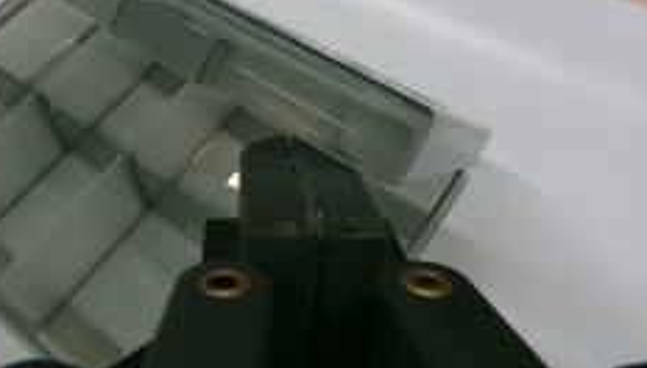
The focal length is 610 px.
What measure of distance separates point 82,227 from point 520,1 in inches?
8.92

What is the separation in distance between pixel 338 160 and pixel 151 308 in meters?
0.144

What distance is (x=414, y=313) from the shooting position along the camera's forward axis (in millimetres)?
69

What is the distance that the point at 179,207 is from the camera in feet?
0.743

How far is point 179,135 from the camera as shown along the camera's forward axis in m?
0.230

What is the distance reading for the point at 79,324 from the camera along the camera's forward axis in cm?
21.4

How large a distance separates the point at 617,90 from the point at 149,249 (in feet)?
0.679

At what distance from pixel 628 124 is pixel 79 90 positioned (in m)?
0.226

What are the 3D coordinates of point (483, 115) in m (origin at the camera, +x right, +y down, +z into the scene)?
(0.067, -0.029, 0.267)

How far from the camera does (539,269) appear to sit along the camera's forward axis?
0.768ft

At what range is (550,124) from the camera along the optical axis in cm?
26.5

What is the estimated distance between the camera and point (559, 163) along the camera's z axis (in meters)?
0.256

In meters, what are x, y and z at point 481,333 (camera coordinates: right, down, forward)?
(0.016, 0.015, 0.066)

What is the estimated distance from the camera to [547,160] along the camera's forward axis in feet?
0.842

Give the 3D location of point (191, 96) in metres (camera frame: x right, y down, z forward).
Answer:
(-0.050, -0.033, 0.222)

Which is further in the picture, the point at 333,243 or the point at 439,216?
the point at 439,216

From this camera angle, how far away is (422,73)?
0.278m

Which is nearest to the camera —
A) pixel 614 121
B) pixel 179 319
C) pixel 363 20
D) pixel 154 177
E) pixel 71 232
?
pixel 179 319

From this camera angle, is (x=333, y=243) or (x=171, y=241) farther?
(x=171, y=241)

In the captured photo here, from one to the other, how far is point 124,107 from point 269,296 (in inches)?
8.52

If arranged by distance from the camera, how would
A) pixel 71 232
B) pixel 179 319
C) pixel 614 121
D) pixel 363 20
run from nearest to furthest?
pixel 179 319 < pixel 71 232 < pixel 614 121 < pixel 363 20

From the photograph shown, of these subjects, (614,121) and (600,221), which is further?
(614,121)

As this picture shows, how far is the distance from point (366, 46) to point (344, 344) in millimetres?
222
